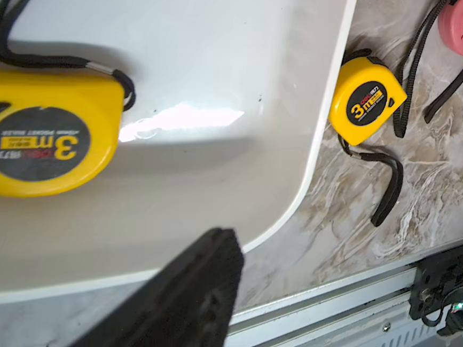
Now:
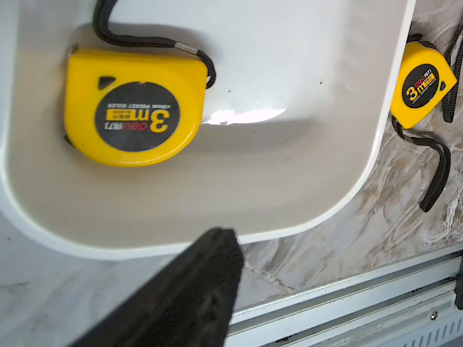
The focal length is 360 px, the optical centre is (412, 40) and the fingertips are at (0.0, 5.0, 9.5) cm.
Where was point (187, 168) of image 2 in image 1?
[103, 195]
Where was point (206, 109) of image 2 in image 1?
[125, 131]
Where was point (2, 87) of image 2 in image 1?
out of view
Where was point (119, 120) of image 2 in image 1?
[16, 149]
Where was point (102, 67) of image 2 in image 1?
out of view
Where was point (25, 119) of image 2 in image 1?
out of view
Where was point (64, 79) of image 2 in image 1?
out of view
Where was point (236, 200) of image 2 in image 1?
[164, 226]
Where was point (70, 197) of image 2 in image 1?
out of view
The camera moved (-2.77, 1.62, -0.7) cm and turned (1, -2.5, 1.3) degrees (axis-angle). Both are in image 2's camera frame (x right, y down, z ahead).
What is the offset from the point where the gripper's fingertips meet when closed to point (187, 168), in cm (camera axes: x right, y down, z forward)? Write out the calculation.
Same point in image 1: (103, 195)
Lens distortion: small
Corrected for the turn = (103, 195) rotated by (-1, 2.5, -1.3) degrees = (131, 204)
Disparity in x = 131 - 187 = -56 px
Pixels from centre = 131 - 412 = -281 px
Depth = (focal length × move right - pixels from centre × move ahead) / disparity = (360 × (-2.77) - (-281) × (-0.7)) / (-56) = (-997.2 - 196.7) / (-56) = -1193.9 / (-56) = 21.3 cm
Right of the camera ≈ -13.3 cm
Down from the camera ≈ 7.0 cm
Offset = (right, down, depth) - fingertips = (-13.3, 7.0, 21.3) - (0.0, 5.0, 9.5) = (-13.3, 2.0, 11.8) cm
Between the fingers? no
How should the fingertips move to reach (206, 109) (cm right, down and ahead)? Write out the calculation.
Same point in image 1: (125, 131)
Lens distortion: small
Corrected for the turn = (125, 131) rotated by (-1, 2.5, -1.3) degrees = (151, 141)
Disparity in x = 151 - 206 = -55 px
Pixels from centre = 151 - 412 = -261 px
Depth = (focal length × move right - pixels from centre × move ahead) / disparity = (360 × (-2.77) - (-261) × (-0.7)) / (-55) = (-997.2 - 182.7) / (-55) = -1179.9 / (-55) = 21.5 cm
Right of the camera ≈ -12.3 cm
Down from the camera ≈ 3.8 cm
Offset = (right, down, depth) - fingertips = (-12.3, 3.8, 21.5) - (0.0, 5.0, 9.5) = (-12.3, -1.2, 12.0) cm
Between the fingers? no
